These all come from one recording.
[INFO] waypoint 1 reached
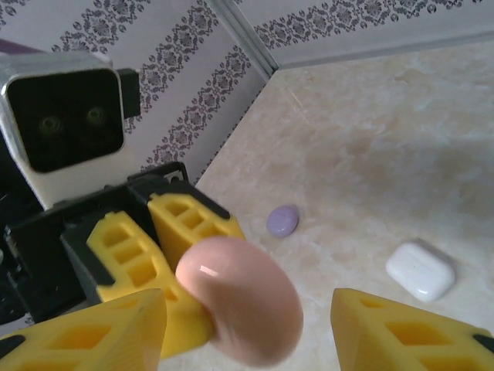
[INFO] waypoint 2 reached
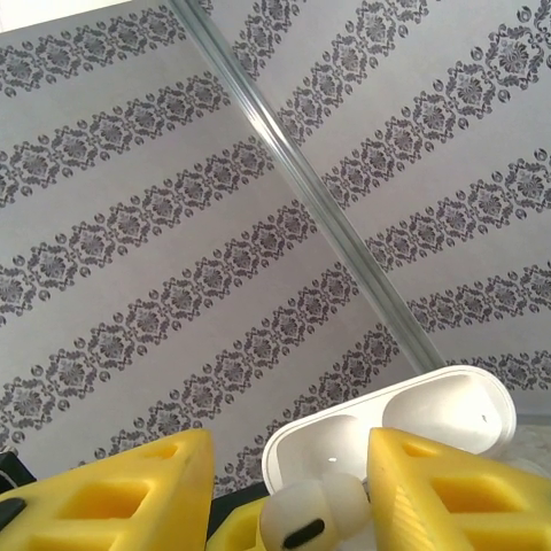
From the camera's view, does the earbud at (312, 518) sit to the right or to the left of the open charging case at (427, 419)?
left
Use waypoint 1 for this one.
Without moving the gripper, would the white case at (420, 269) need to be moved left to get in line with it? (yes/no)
yes
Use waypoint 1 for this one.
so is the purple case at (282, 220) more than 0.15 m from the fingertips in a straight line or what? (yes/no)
yes
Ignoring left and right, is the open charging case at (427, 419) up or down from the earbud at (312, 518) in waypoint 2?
up
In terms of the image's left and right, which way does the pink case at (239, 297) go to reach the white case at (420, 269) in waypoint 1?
right
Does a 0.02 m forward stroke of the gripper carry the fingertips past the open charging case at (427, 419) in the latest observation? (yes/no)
yes
